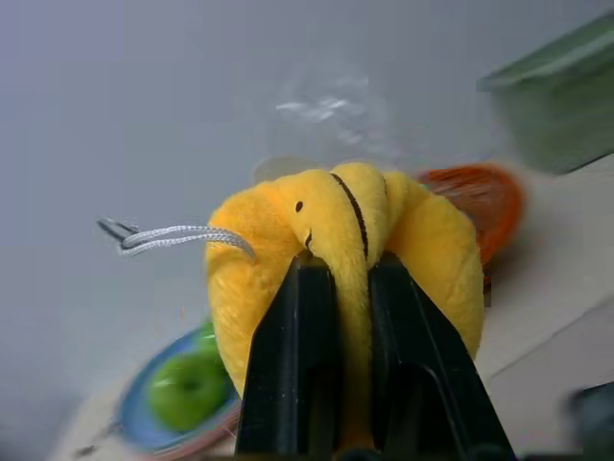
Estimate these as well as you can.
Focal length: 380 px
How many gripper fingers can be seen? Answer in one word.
Two

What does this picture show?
A black gripper is squeezing a soft yellow toy with a silvery cord loop, with a blurry tabletop holding a plate of green fruit and some containers behind it.

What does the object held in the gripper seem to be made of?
Soft plush fabric

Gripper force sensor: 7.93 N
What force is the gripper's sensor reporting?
The gripper force sensor reads 7.93 N.

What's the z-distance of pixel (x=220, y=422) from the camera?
34.3 centimeters.

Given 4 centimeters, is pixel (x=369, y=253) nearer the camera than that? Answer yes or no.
No.

